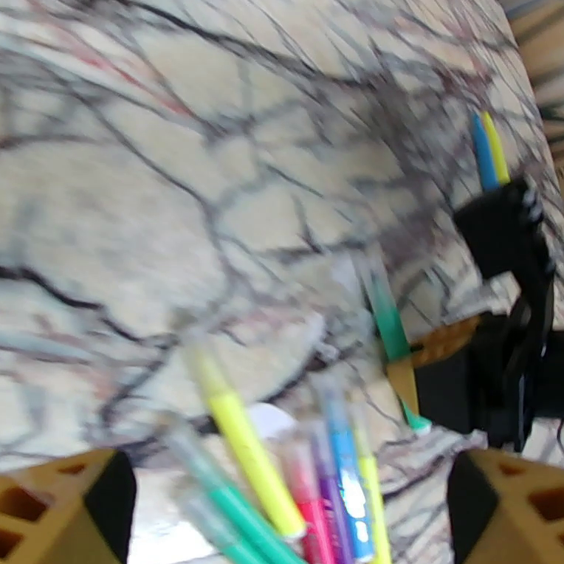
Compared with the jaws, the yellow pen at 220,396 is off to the left.
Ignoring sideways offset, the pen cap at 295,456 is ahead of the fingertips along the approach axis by one hundred six millimetres.
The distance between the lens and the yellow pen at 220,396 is two hundred twenty-two millimetres.
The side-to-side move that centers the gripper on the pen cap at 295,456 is eleven millimetres right.
